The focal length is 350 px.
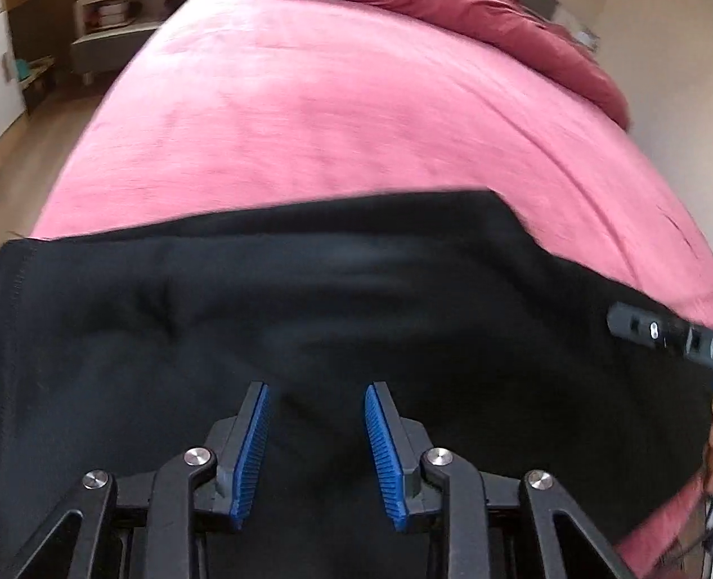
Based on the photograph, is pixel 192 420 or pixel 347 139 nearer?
pixel 192 420

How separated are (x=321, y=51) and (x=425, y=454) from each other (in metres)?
0.473

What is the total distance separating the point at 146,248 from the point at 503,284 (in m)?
0.201

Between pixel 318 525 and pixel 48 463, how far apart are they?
0.117 m

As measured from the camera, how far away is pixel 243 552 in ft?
0.326

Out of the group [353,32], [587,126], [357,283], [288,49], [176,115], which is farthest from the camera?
[587,126]

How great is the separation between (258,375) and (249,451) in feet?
0.205

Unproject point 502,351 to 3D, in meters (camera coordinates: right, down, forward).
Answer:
(0.081, 0.033, 0.176)

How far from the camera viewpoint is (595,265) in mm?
275

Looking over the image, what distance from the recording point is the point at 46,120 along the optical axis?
0.824m

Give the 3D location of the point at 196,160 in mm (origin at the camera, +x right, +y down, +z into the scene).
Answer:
(-109, -91, 211)

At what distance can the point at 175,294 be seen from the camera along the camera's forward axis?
0.462 ft

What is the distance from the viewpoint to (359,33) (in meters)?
0.483

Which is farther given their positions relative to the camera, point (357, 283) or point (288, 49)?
point (288, 49)

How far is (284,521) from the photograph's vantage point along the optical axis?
11.1 cm

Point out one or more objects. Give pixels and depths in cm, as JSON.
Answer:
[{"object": "bed", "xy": [326, 118], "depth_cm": 27.7}, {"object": "black pants", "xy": [268, 311], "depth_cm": 15.3}]

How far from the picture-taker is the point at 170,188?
0.191m

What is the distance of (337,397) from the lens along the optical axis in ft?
0.466
